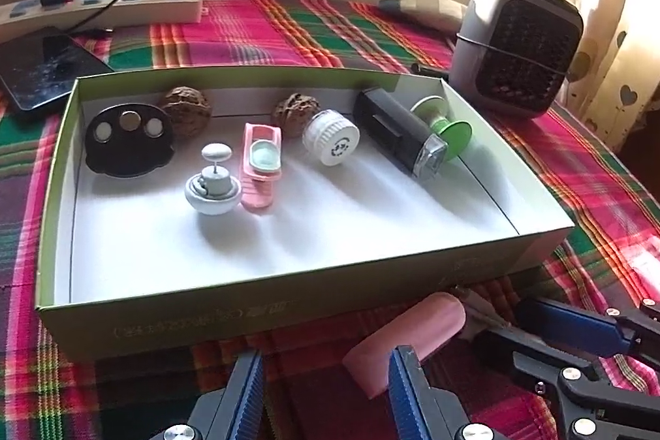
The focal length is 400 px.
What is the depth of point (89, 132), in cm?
16.8
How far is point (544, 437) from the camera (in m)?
0.14
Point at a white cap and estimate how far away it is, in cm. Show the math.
Pixel: (331, 136)
Endpoints: (313, 155), (347, 118)
Apparent size = √((347 - 313)² + (155 - 118)²) = 50 px
Actual size ≈ 2.7 cm
Distance from the camera = focal length × actual size / apparent size = 400 × 2.7 / 50 = 21.6 cm
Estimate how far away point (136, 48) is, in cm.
27.1
